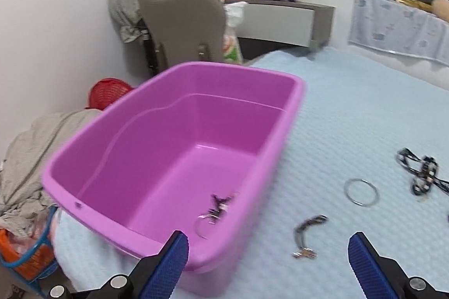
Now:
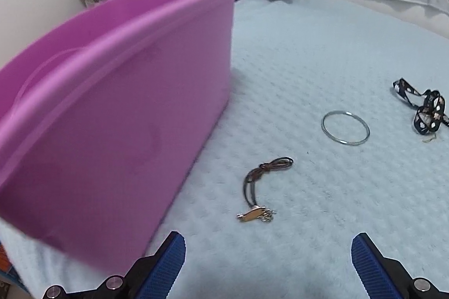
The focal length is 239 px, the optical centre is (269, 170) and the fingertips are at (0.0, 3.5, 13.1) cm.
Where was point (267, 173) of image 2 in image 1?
[309, 226]
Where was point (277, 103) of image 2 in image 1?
[313, 171]
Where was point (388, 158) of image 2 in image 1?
[390, 216]
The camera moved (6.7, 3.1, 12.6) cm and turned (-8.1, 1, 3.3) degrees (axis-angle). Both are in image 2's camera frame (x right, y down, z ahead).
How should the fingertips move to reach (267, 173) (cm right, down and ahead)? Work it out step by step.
Same point in image 1: (309, 226)
Lens distortion: too large to triangulate
Depth by eye ~ 26.7 cm
Right of the camera = (x - centre x) * depth / focal length = (267 - 269) * 26.7 / 239 = -0.2 cm
Down from the camera = (y - centre y) * depth / focal length = (173 - 170) * 26.7 / 239 = 0.3 cm
From the fingertips = (right, down, depth) - fingertips = (-0.2, 0.3, 26.7) - (0.0, 3.5, 13.1) = (-0.2, -3.2, 13.6) cm
Would closing now pinch that exact spot? no
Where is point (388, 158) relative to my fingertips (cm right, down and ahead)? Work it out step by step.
Same point in image 1: (390, 216)
Lens distortion: too large to triangulate
Depth by eye ~ 29.0 cm
Right of the camera ~ 15.9 cm
Down from the camera ~ -1.6 cm
From the fingertips = (right, down, depth) - fingertips = (15.9, -1.6, 29.0) - (0.0, 3.5, 13.1) = (15.9, -5.1, 15.9) cm
Would closing now pinch that exact spot? no
